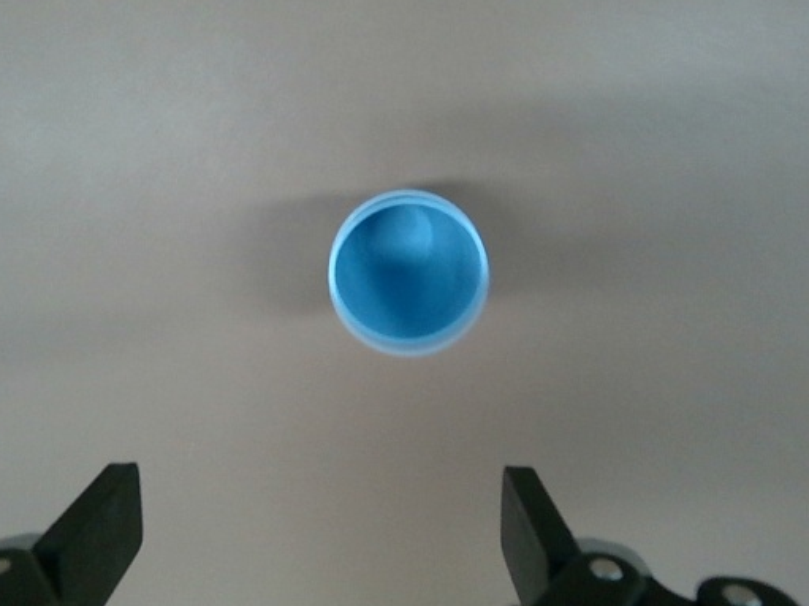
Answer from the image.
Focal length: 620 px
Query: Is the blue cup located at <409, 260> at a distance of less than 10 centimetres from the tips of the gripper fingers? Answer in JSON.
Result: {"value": false}
